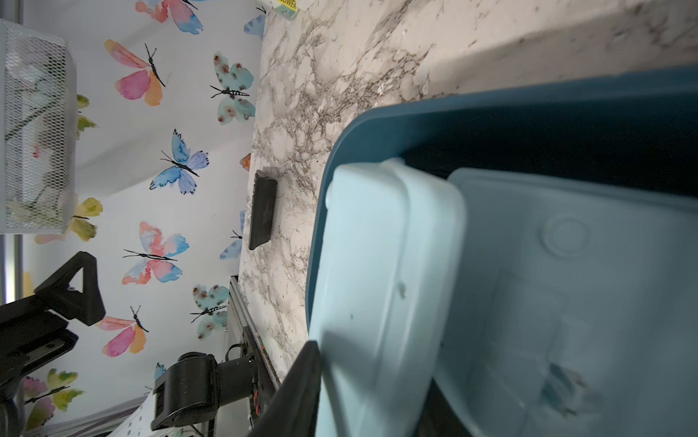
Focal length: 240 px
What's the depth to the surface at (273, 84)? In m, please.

0.487 metres

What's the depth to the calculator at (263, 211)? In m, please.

0.422 metres

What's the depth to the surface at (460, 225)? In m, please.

0.060 metres

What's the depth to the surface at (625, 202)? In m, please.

0.064 metres

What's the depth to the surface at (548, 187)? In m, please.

0.075 metres

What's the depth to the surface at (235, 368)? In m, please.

0.431 metres

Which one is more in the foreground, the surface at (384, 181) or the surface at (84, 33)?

The surface at (384, 181)

